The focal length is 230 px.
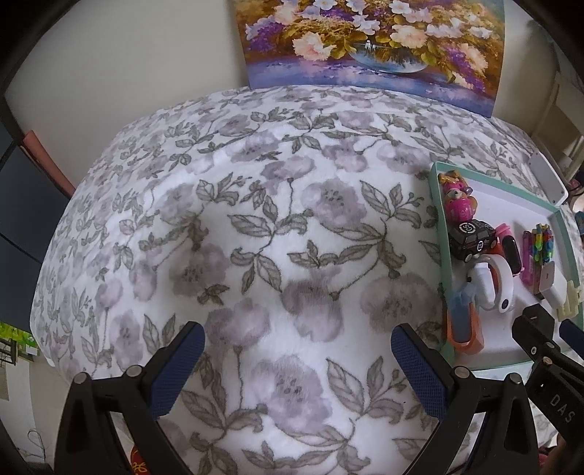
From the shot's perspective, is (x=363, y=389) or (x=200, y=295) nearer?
(x=363, y=389)

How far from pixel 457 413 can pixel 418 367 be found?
35 millimetres

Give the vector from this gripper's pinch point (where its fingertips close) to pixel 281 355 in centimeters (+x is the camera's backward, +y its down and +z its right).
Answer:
(-5.1, 5.0, -1.2)

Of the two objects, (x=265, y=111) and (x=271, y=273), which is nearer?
(x=271, y=273)

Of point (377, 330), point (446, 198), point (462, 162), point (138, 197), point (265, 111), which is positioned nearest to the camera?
point (377, 330)

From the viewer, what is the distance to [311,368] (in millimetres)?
174

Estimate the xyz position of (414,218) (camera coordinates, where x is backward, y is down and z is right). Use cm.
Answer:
(-22.2, -4.3, 13.1)

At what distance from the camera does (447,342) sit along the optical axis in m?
0.153

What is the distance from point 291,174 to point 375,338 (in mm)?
209

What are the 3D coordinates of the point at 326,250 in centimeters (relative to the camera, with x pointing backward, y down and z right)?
(-21.8, -0.6, 3.0)

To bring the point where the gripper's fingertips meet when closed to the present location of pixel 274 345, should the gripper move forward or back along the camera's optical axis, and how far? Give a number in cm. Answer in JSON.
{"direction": "forward", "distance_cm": 5.5}

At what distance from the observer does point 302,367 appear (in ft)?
0.576

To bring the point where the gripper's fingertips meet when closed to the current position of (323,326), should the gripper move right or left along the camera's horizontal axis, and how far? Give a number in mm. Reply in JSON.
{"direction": "right", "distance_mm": 24}

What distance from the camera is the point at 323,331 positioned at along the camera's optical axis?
0.187 meters

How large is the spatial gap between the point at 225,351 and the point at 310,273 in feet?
0.357

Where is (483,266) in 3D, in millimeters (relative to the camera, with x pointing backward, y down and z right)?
(-160, 8, 180)

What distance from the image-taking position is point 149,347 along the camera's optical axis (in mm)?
193

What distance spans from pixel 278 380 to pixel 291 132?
0.321 m

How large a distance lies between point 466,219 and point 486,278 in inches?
2.59

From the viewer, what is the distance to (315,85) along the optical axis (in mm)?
379

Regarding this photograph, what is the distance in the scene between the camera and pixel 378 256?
8.25 inches

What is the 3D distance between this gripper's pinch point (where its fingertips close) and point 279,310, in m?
0.071

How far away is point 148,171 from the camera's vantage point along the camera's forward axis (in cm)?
32.4

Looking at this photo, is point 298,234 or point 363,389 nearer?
point 363,389

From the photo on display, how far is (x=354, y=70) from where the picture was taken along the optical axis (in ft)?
1.101

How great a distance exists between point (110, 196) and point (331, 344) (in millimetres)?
465

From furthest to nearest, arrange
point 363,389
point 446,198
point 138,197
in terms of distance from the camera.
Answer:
point 138,197
point 446,198
point 363,389
